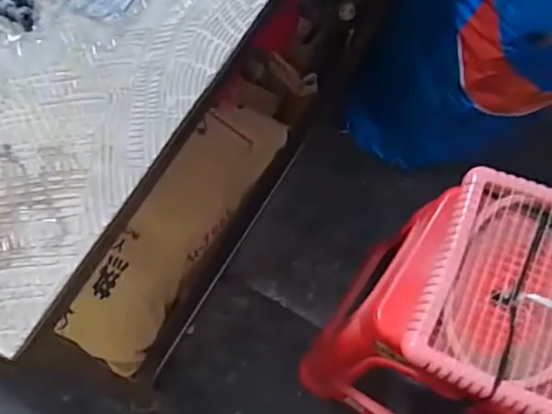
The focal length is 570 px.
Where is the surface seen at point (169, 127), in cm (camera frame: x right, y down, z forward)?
(-11.4, -8.3, 60.8)

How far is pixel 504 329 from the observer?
2.644 feet

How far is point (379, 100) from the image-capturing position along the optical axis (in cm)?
137.2

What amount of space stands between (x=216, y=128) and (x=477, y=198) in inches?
22.40

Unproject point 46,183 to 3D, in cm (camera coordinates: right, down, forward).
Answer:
(-24.1, -2.4, 58.5)

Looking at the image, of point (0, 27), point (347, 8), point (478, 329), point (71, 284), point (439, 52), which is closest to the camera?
point (71, 284)

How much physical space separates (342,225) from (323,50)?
386mm

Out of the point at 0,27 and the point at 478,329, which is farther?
the point at 478,329

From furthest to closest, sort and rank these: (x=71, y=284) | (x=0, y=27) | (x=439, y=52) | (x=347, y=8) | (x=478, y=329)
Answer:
(x=347, y=8) → (x=439, y=52) → (x=478, y=329) → (x=0, y=27) → (x=71, y=284)

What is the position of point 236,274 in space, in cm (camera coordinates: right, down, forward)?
(-9.1, 15.4, 127.9)

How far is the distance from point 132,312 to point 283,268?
35.6cm

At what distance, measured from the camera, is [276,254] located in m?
1.287

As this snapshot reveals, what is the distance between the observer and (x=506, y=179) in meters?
0.889

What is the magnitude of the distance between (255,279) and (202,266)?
143 mm

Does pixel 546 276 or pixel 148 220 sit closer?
pixel 546 276

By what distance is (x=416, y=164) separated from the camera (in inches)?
52.91

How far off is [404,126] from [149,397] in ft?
2.681

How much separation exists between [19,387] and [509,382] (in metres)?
0.951

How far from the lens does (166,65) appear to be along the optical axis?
2.082 ft

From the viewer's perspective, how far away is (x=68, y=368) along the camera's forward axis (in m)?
1.180

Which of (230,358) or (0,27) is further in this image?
(230,358)

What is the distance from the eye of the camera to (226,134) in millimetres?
1233

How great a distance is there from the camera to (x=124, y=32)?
654mm
